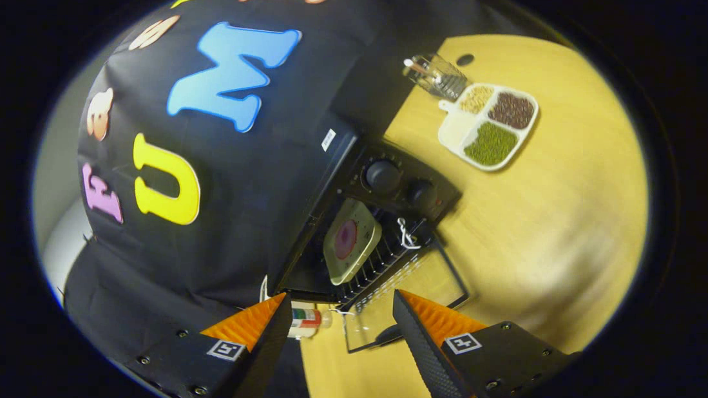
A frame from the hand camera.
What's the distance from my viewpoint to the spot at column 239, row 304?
~74.8 centimeters
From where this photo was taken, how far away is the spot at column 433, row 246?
~24.0 centimeters
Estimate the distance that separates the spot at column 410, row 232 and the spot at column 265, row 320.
~21.6 centimeters
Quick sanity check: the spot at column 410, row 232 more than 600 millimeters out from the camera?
no
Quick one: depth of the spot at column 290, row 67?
~36.4 centimeters
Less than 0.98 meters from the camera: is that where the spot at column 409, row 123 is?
yes
